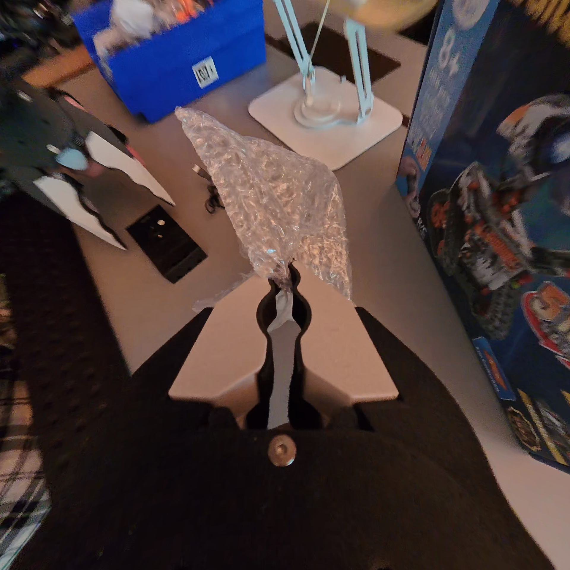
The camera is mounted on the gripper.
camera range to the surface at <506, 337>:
7.3 inches
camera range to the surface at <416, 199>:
10.9 inches
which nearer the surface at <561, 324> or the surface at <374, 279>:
the surface at <561, 324>
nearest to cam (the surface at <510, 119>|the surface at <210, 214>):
the surface at <510, 119>
